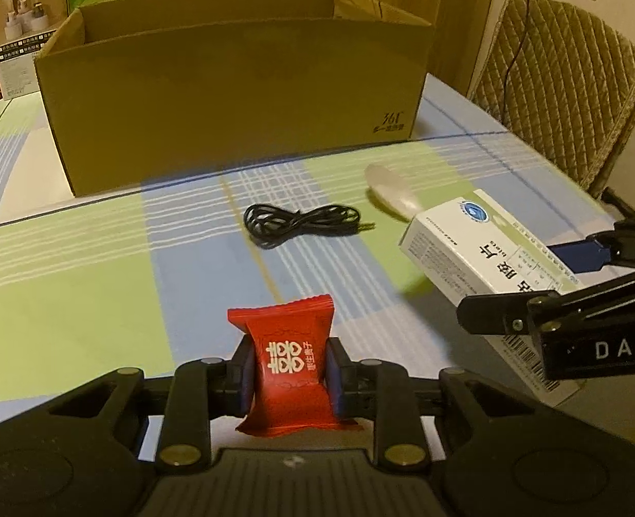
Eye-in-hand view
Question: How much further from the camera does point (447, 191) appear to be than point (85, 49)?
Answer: ~14.5 centimetres

